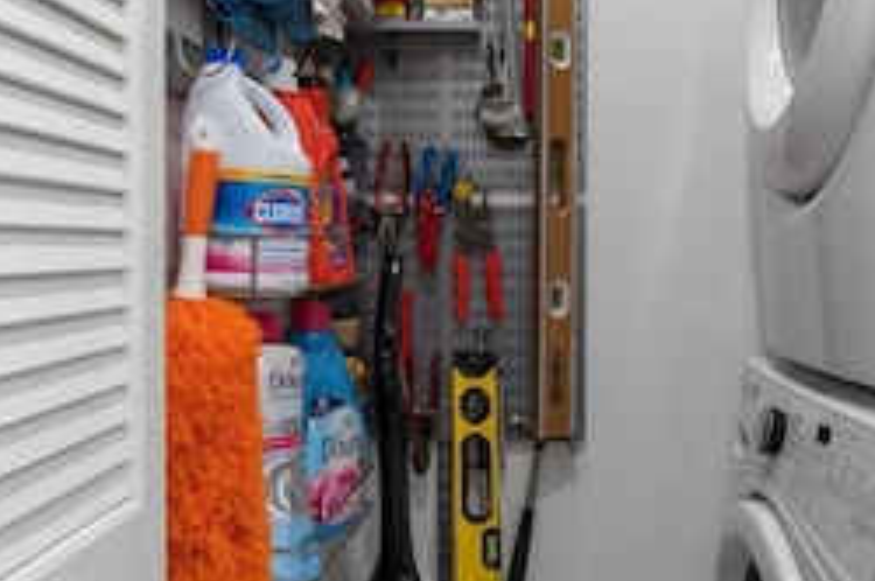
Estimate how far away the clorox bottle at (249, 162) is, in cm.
108.4
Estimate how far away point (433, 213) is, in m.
1.740
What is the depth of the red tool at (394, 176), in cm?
173.0
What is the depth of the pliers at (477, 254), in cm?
174.7
